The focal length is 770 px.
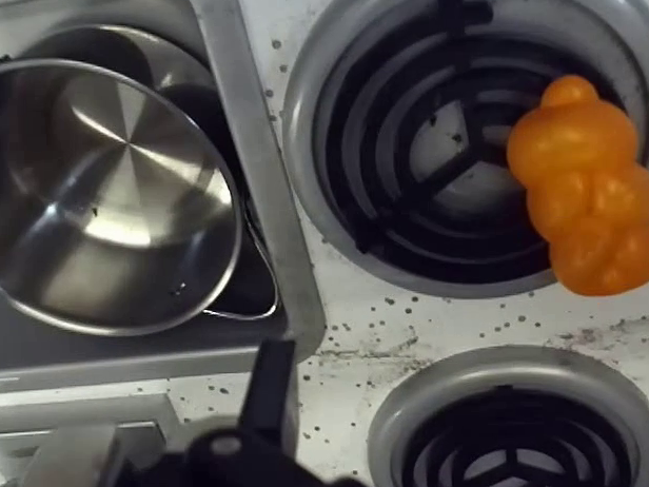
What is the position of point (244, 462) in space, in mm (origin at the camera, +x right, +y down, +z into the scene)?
(-11, 31, 109)

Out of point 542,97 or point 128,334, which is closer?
point 542,97

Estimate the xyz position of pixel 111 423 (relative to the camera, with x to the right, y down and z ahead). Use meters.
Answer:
(-0.096, 0.082, 0.354)

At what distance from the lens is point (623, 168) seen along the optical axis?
0.759ft

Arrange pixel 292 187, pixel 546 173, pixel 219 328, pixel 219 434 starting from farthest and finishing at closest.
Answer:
1. pixel 219 328
2. pixel 292 187
3. pixel 546 173
4. pixel 219 434

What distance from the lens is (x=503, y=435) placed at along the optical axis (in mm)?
338

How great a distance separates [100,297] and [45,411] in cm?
7.5

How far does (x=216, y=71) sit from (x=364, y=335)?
0.128 m

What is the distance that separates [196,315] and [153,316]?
0.019 m

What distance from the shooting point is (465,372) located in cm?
32.5

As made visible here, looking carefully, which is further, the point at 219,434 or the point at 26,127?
the point at 26,127

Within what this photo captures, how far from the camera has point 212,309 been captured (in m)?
0.336

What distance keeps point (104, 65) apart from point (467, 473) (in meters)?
0.234

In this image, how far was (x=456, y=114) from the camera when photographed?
0.258 m

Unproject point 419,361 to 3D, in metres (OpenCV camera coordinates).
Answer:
(0.042, 0.051, 0.334)

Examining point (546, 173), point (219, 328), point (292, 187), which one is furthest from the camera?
point (219, 328)

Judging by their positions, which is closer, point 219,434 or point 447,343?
point 219,434

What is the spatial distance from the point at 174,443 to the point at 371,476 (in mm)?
95

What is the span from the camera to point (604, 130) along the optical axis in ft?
0.737

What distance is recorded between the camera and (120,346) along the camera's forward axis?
349 mm

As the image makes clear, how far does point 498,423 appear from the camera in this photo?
1.098 feet

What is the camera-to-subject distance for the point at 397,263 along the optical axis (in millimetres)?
290
